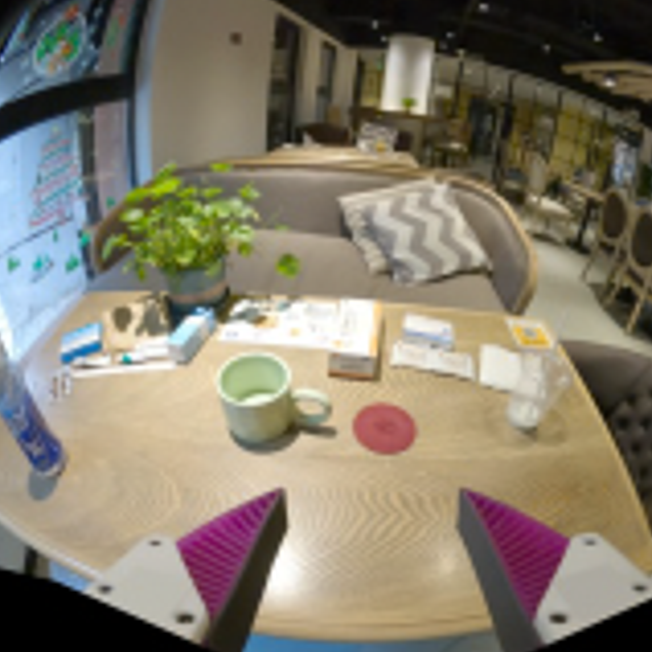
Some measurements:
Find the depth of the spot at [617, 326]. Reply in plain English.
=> It's 2.07m away.
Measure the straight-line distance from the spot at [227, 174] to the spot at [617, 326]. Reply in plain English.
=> 2.81m
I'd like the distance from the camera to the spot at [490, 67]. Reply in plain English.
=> Its depth is about 4.39m.
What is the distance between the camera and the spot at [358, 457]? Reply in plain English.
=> 0.45m.
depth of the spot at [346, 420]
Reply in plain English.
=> The spot at [346, 420] sits about 0.50m away.
